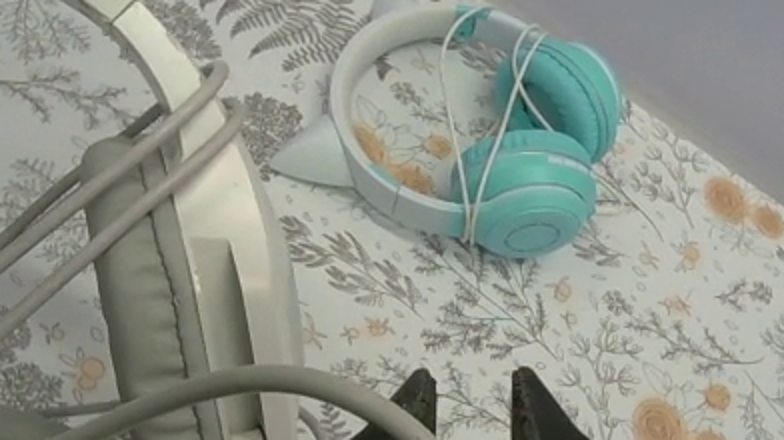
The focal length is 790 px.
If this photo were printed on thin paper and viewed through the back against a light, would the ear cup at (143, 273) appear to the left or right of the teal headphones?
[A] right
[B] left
[A]
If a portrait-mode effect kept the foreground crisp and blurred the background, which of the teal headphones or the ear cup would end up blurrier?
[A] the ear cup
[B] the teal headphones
[B]
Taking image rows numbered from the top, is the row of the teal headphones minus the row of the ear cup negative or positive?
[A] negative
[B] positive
[A]
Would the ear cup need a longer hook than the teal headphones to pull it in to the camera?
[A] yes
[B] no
[B]
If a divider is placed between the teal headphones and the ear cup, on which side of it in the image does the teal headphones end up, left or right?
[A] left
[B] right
[B]
